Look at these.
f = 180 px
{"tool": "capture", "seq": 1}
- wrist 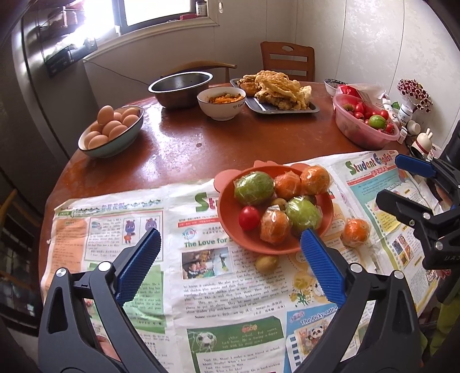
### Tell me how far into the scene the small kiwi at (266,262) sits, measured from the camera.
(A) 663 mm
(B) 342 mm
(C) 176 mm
C

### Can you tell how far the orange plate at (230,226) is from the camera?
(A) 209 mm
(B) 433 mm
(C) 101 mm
A

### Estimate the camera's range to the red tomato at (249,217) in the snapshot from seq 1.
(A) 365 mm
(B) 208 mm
B

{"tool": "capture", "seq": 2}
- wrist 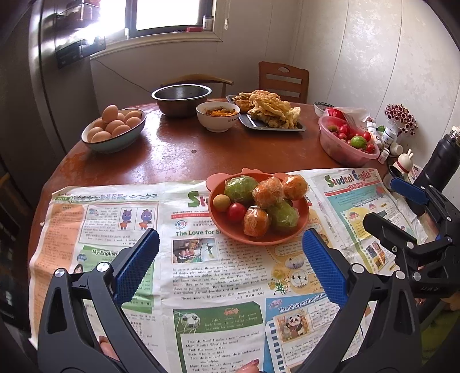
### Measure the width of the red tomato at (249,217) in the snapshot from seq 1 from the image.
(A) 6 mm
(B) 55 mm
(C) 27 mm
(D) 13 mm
C

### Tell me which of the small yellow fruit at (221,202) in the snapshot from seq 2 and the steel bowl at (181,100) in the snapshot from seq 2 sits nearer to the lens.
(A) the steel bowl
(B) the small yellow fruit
B

